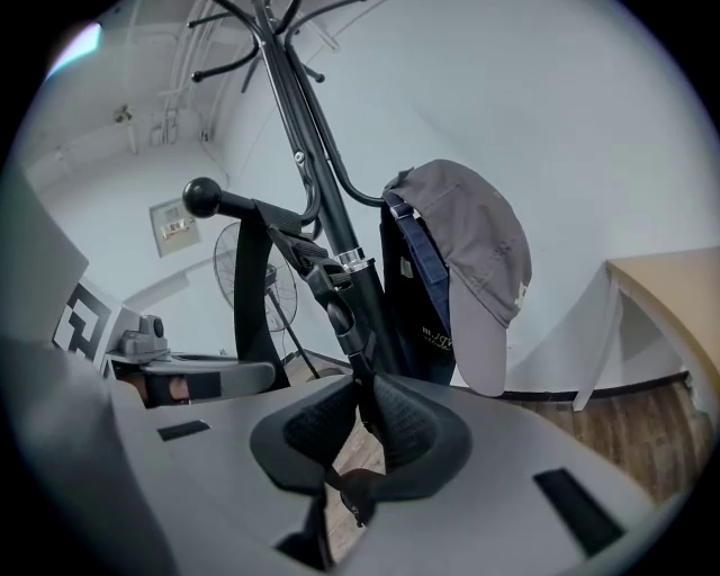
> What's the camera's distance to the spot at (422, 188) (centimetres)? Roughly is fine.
15 centimetres
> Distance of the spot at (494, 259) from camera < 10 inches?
Yes
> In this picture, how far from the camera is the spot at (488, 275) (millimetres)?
143 millimetres
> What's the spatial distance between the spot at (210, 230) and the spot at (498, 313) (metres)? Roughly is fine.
2.32 metres
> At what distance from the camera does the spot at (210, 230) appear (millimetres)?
1452 millimetres
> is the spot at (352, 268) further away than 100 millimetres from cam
Yes
